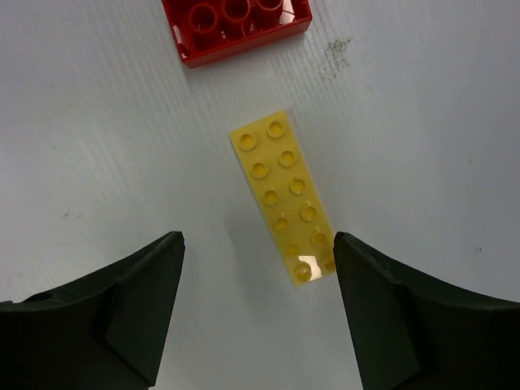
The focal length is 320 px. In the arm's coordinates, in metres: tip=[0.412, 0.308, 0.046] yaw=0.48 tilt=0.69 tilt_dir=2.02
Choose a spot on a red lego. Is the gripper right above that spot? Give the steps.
Red lego: at (236, 24)
Where the gripper would land: (257, 219)
Gap right in the picture ≈ -0.008 m
Gap up in the picture ≈ 0.098 m
Picture right, in the arm's axes = (cos(yaw), sin(yaw)) = (cos(0.48), sin(0.48)) = (0.887, 0.462)
Picture up, in the arm's axes = (-sin(yaw), cos(yaw)) = (-0.462, 0.887)
Move = gap right × picture right + gap up × picture up = -0.008 × (0.887, 0.462) + 0.098 × (-0.462, 0.887) = (-0.052, 0.083) m
Target = tip + move = (0.412, 0.308) + (-0.052, 0.083) = (0.360, 0.391) m
Distance to move = √((-0.052)² + 0.083²) = 0.098 m
Lined up (within 0.02 m)? 0.098 ≥ 0.02, so no
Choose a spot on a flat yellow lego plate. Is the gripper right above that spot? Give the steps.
Flat yellow lego plate: at (286, 197)
Where the gripper would land: (257, 219)
Gap right in the picture ≈ 0.016 m
Gap up in the picture ≈ 0.014 m
Picture right, in the arm's axes = (cos(yaw), sin(yaw)) = (cos(0.48), sin(0.48)) = (0.887, 0.462)
Picture up, in the arm's axes = (-sin(yaw), cos(yaw)) = (-0.462, 0.887)
Move = gap right × picture right + gap up × picture up = 0.016 × (0.887, 0.462) + 0.014 × (-0.462, 0.887) = (0.008, 0.020) m
Target = tip + move = (0.412, 0.308) + (0.008, 0.020) = (0.420, 0.328) m
Distance to move = √(0.008² + 0.020²) = 0.022 m
Lined up (within 0.02 m)? 0.022 ≥ 0.02, so no
